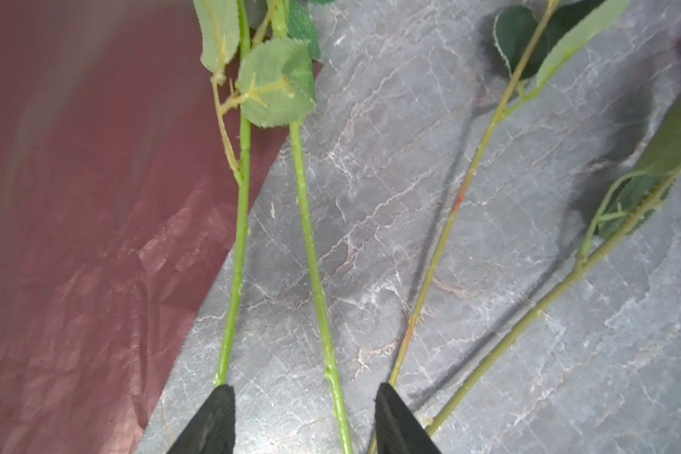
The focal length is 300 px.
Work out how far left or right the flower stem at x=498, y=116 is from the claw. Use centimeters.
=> right 10.0
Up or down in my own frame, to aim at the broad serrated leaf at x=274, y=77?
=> up
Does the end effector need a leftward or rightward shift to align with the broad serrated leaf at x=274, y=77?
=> left
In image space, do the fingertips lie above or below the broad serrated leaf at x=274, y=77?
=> below
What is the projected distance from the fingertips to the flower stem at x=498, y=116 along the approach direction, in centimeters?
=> 9.8
